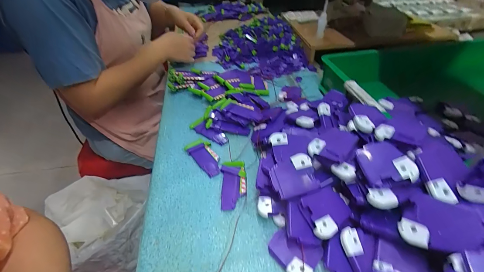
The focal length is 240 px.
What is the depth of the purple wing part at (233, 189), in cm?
38.4
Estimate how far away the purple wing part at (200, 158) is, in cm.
43.3
